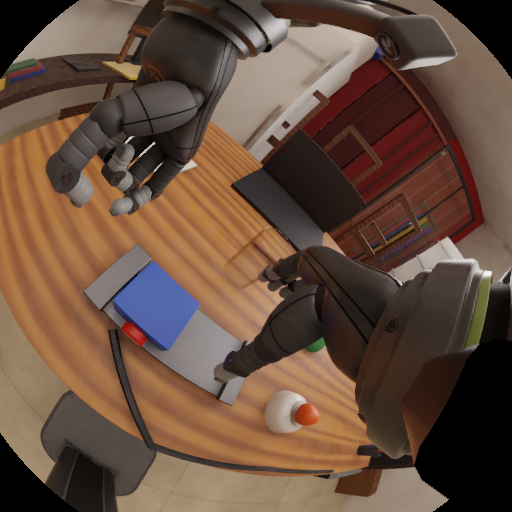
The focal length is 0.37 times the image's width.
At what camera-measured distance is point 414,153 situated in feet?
4.68

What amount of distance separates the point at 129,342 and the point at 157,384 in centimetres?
8.0

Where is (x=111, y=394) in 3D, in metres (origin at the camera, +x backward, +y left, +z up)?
(-0.162, 0.212, -0.204)

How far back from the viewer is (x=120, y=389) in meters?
0.18

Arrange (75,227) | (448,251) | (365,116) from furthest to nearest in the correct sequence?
(365,116), (448,251), (75,227)

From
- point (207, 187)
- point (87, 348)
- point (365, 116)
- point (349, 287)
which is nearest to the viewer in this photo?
point (349, 287)

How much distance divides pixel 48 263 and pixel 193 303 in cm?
27.5

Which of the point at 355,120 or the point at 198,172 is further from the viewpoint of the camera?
the point at 355,120

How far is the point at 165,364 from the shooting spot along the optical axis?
233 millimetres

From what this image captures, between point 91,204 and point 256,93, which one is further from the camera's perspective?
point 256,93

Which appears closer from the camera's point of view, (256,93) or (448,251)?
(256,93)

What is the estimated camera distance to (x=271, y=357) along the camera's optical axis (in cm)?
8.3

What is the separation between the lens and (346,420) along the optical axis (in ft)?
1.32

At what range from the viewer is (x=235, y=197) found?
586 millimetres

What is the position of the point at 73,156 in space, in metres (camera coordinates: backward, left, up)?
(-0.039, 0.068, 0.037)

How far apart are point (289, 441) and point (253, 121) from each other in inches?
67.56

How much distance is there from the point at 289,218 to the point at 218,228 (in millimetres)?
341

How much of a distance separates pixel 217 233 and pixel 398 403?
18.31 inches

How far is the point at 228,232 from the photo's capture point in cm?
48.8

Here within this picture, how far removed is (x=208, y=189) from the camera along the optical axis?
521 mm

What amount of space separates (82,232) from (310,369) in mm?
615

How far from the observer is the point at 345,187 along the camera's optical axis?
716mm

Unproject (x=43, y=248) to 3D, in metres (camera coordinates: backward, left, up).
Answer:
(-0.172, 0.367, 0.013)
